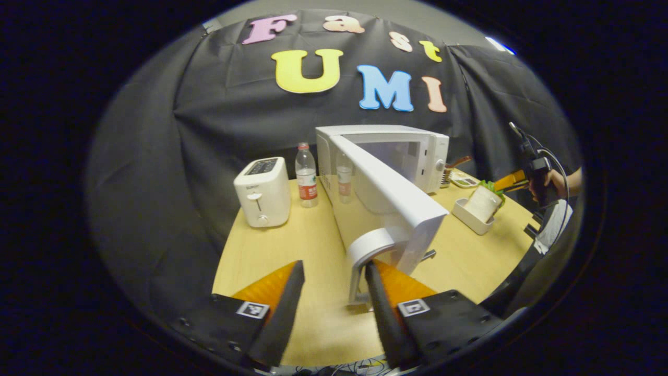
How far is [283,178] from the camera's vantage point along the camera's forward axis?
0.519 metres

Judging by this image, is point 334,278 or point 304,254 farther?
point 304,254

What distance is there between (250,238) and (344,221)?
28.3cm

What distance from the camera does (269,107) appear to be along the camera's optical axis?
23.82 inches

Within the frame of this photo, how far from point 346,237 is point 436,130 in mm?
1039

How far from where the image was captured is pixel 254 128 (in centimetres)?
62.5

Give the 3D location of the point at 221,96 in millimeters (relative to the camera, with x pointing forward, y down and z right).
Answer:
(500, -479, -504)

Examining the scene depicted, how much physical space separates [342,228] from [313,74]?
76.7 centimetres

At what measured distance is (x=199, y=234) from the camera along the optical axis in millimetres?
614

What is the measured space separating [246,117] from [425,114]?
1017 millimetres

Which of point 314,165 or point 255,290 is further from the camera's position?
point 314,165

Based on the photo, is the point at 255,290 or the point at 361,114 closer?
the point at 255,290

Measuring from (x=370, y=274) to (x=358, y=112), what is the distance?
2.726ft

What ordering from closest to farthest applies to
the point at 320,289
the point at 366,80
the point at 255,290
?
the point at 255,290 < the point at 320,289 < the point at 366,80

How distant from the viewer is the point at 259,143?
2.174 feet

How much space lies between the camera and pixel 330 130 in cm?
50.4

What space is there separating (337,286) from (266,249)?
0.693 ft

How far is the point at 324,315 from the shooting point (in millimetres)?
224

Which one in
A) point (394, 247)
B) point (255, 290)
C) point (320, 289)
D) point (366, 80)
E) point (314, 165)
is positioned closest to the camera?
point (255, 290)

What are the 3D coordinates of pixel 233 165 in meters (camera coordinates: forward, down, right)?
(0.668, -0.132, -0.468)

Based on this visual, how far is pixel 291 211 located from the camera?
1.827 ft

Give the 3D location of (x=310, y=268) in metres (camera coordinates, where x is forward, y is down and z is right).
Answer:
(0.336, 0.199, -0.052)

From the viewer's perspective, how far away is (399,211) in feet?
0.378
